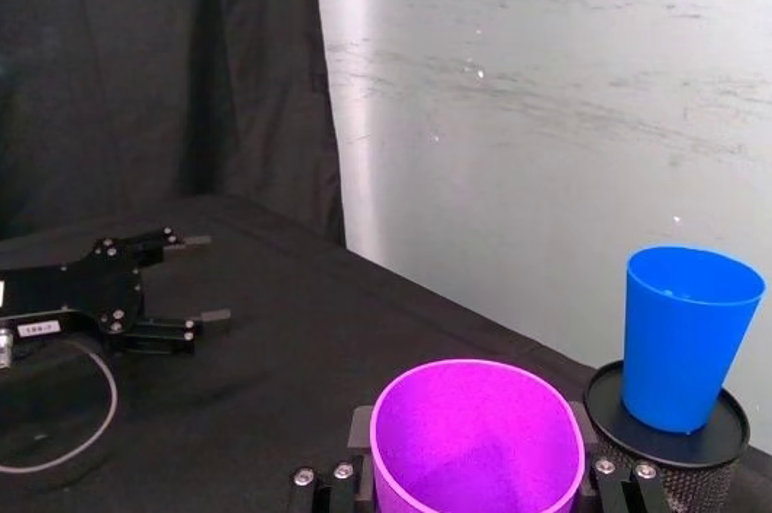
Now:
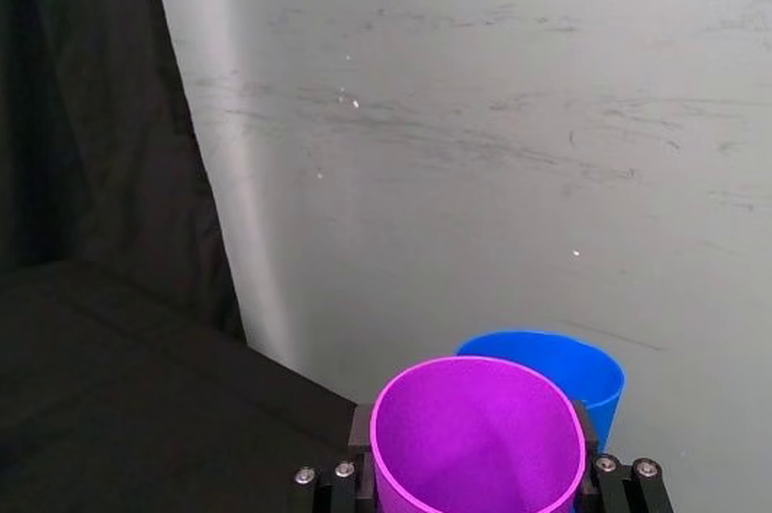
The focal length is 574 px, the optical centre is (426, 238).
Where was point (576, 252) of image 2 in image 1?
[677, 218]
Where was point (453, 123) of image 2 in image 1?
[573, 96]
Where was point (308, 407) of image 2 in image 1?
[451, 318]
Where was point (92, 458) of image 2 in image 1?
[285, 337]
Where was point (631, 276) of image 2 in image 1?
[728, 241]
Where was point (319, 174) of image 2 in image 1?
[437, 136]
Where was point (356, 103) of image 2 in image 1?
[481, 73]
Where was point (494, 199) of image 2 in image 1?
[603, 166]
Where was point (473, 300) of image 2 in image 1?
[572, 258]
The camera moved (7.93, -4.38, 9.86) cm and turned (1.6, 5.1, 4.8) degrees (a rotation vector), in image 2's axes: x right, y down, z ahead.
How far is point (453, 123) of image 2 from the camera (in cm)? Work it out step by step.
In image 1: (573, 96)
Lens distortion: small
With the camera's turn undone = (573, 96) rotated by (-1.6, -5.1, -4.8) degrees = (508, 106)
Disparity in x = 508 − 453 = 55 px
Pixels from centre = 508 − 426 = 82 px
Depth = (focal length × move right − pixels from centre × move ahead) ÷ disparity = (574 × 7.93 − 82 × 9.86) ÷ 55 = (4551.82 − 808.52) ÷ 55 = 3743.3 ÷ 55 = 68.1 cm
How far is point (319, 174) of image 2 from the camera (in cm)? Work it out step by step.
In image 1: (437, 136)
Lens distortion: small
With the camera's turn undone = (437, 136) rotated by (-1.6, -5.1, -4.8) degrees = (378, 154)
Disparity in x = 378 − 319 = 59 px
Pixels from centre = 378 − 426 = -48 px
Depth = (focal length × move right − pixels from centre × move ahead) ÷ disparity = (574 × 7.93 − (-48) × 9.86) ÷ 59 = (4551.82 − (-473.28)) ÷ 59 = 5025.1 ÷ 59 = 85.2 cm
